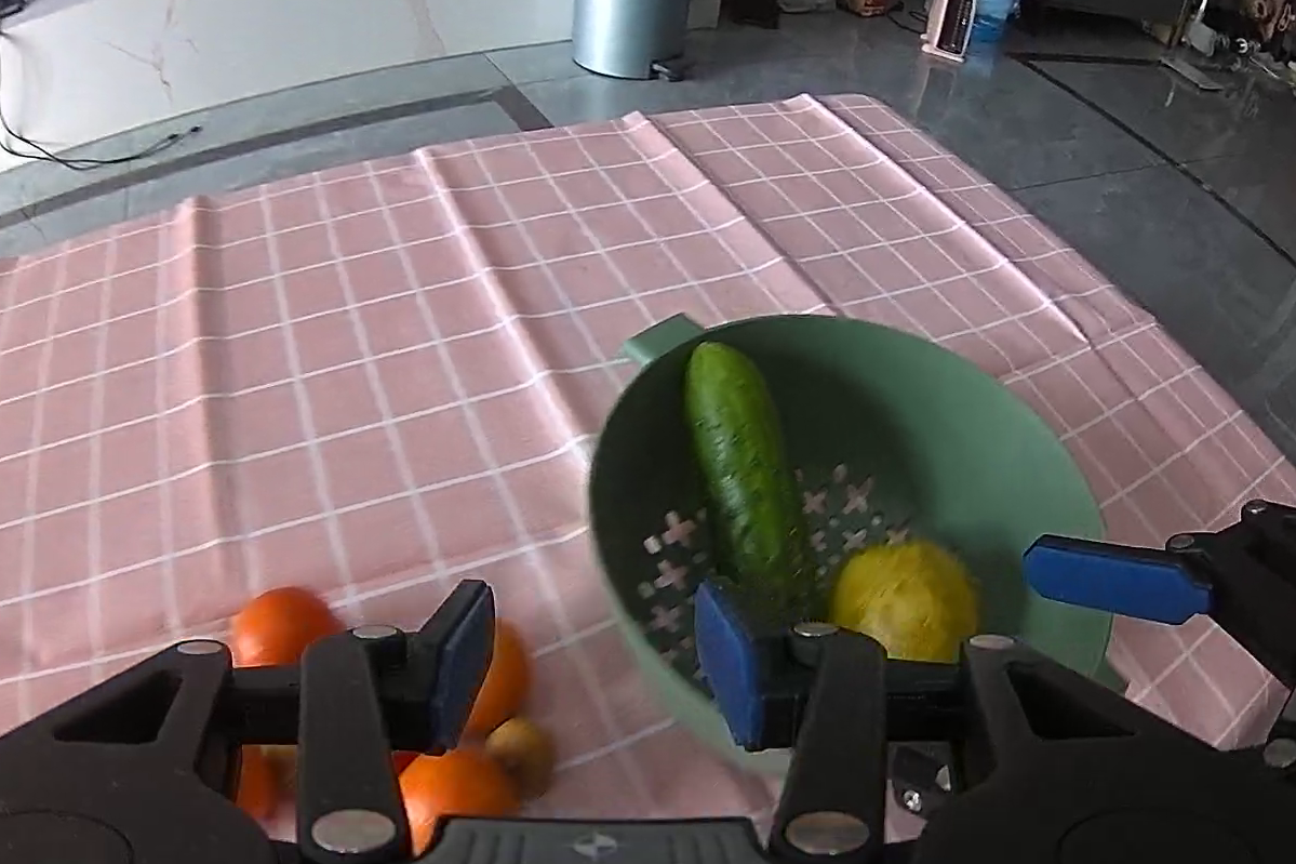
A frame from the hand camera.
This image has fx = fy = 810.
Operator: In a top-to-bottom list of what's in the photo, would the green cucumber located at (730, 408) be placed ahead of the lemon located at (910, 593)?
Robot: yes
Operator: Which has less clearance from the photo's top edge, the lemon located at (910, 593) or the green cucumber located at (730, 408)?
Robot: the green cucumber
